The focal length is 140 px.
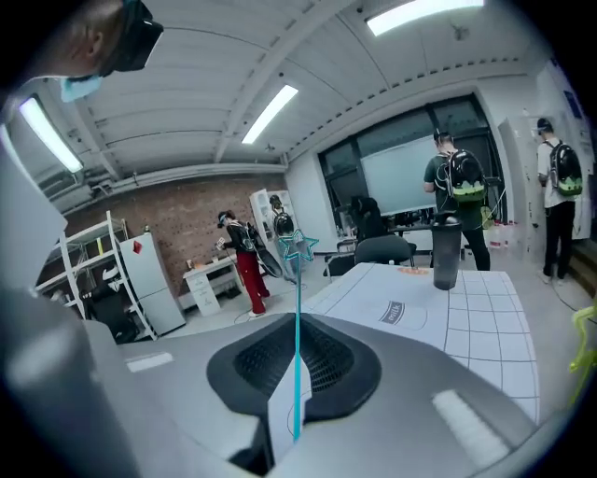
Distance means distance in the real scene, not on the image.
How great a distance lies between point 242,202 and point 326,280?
2.47 metres

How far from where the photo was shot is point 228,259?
8.189ft

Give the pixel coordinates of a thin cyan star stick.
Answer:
(297, 327)

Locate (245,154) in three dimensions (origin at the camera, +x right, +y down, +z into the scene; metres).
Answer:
(-1.225, -2.050, 2.820)

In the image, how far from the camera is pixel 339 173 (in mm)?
3002

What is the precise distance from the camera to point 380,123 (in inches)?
81.03

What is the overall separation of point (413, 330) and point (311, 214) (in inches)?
134.89

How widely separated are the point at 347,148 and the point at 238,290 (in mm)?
3836

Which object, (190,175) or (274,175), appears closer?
(190,175)

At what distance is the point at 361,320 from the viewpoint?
1.030 ft

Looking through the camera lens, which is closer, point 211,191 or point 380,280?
point 380,280

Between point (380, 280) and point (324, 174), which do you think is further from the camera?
point (324, 174)

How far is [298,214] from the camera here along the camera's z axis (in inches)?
149.83

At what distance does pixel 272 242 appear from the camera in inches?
115.58

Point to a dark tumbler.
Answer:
[446,251]

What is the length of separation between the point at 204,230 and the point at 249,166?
1.64 metres

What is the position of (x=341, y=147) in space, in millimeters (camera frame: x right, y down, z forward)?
(977, -2201, 2777)

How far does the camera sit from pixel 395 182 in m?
2.28

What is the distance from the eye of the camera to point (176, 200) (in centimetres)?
213.8
